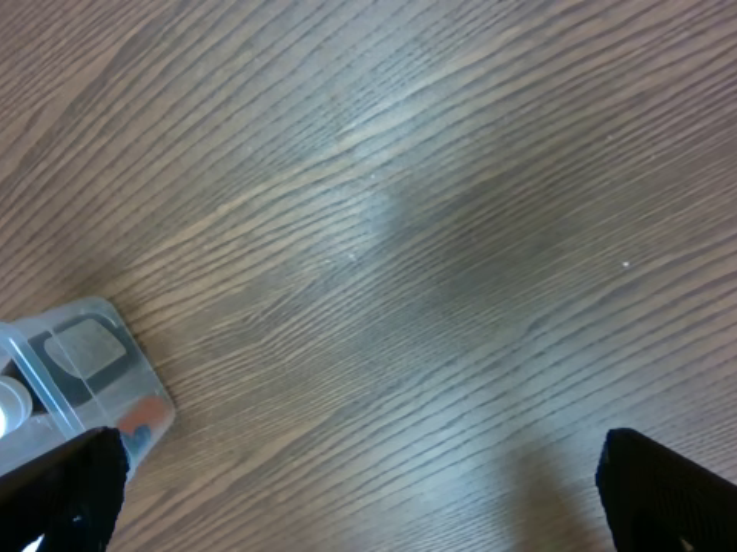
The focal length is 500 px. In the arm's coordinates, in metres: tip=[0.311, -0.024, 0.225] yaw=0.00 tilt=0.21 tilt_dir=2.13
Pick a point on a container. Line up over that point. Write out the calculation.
Container: pixel (40, 377)
Where the gripper would land: (398, 238)
Offset right in the image ≈ -0.190 m
Offset up in the image ≈ -0.064 m
Image right, in the arm's axes = (cos(yaw), sin(yaw)) = (cos(0.00), sin(0.00)) = (1.000, 0.000)
Image up, in the arm's axes = (-sin(yaw), cos(yaw)) = (0.000, 1.000)
Move = offset right × image right + offset up × image up = -0.190 × (1.000, 0.000) + (-0.064) × (0.000, 1.000) = (-0.190, -0.064) m
Goal = tip + move = (0.311, -0.024) + (-0.190, -0.064) = (0.121, -0.088) m
Distance to move = √((-0.190)² + (-0.064)²) = 0.200 m
Lined up already (within 0.02 m)? 0.200 ≥ 0.02, so no
